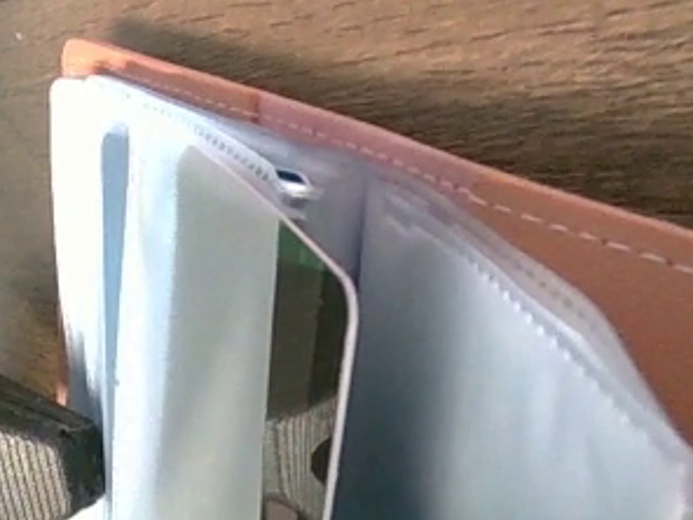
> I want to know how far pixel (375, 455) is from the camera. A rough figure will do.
Looking through the camera, pixel (375, 455) is about 10 cm away.
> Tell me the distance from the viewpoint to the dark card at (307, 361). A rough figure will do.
The depth of the dark card at (307, 361) is 9 cm.
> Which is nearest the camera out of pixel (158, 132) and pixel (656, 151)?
Of pixel (656, 151) and pixel (158, 132), the one nearer the lens is pixel (656, 151).
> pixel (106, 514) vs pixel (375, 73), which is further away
From the camera's viewpoint, the farther of pixel (106, 514) and pixel (375, 73) is pixel (106, 514).
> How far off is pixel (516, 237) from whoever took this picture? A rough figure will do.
The range from the camera to pixel (516, 237) is 10 cm.
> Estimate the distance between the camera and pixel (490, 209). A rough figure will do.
The picture puts pixel (490, 209) at a depth of 10 cm.
